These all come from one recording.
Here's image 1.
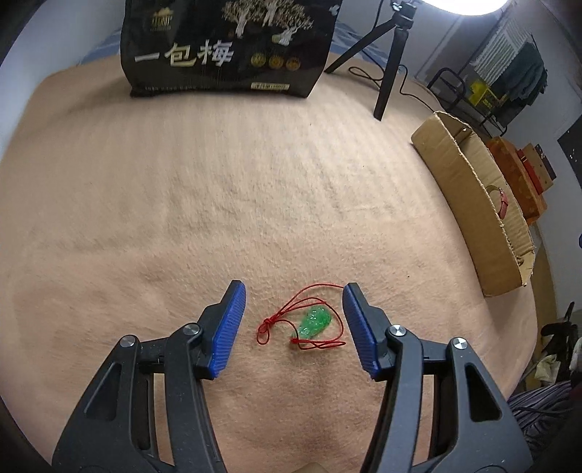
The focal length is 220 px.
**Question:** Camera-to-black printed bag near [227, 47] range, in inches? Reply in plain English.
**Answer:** Judging by eye, the black printed bag near [227, 47] is 6.8 inches from the camera.

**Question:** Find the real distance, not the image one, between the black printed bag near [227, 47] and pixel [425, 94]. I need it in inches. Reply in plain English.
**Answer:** The distance of the black printed bag near [227, 47] from pixel [425, 94] is about 22.3 inches.

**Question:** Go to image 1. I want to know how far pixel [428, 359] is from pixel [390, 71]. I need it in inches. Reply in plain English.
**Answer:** As the crow flies, pixel [428, 359] to pixel [390, 71] is 13.7 inches.

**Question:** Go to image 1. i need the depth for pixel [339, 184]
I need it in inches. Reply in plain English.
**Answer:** The distance from the camera to pixel [339, 184] is 7.9 inches.

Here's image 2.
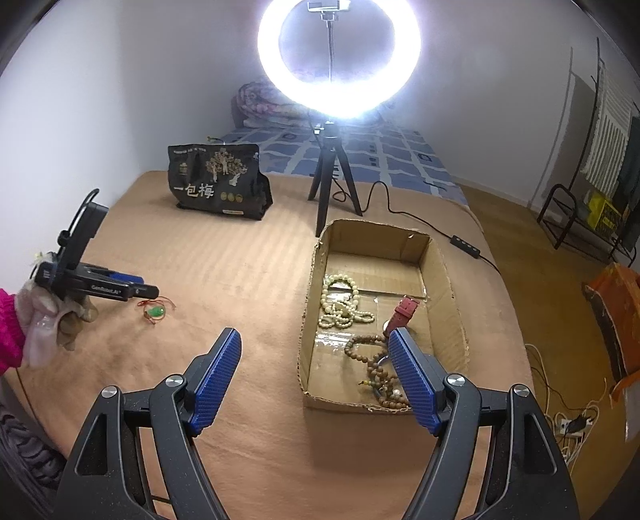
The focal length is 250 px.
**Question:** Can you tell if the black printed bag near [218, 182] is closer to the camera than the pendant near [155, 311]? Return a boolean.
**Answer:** false

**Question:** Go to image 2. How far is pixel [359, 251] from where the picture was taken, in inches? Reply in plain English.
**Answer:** Judging by eye, pixel [359, 251] is 15.5 inches from the camera.

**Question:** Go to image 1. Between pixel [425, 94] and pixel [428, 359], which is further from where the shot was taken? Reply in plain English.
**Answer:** Comparing pixel [425, 94] and pixel [428, 359], the more distant object is pixel [425, 94].

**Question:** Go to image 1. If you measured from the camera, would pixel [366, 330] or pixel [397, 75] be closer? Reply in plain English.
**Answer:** Comparing pixel [366, 330] and pixel [397, 75], the smaller distance from the camera belongs to pixel [366, 330].

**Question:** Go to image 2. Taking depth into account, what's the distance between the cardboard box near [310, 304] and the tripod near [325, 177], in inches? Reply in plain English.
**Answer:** The vector from the cardboard box near [310, 304] to the tripod near [325, 177] has a length of 9.6 inches.

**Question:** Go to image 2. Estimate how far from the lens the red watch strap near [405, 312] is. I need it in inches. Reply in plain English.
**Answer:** The red watch strap near [405, 312] lies at roughly 10.0 inches from the camera.

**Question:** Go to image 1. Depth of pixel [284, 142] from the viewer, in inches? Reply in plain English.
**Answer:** Pixel [284, 142] has a depth from the camera of 8.1 inches.

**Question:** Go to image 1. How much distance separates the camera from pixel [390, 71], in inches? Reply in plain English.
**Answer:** In camera coordinates, pixel [390, 71] has a depth of 9.6 inches.

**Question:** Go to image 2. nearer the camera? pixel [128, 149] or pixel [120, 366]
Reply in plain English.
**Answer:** Of pixel [128, 149] and pixel [120, 366], nearest the camera position is pixel [120, 366].

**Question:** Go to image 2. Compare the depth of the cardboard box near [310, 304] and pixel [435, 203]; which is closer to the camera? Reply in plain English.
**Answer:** Measured from the camera, the closer of the cardboard box near [310, 304] and pixel [435, 203] is the cardboard box near [310, 304].

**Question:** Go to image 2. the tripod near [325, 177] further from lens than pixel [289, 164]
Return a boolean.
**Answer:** false

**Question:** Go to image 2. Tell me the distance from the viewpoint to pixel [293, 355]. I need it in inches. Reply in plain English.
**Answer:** Relative to the camera, pixel [293, 355] sits at a depth of 10.9 inches.

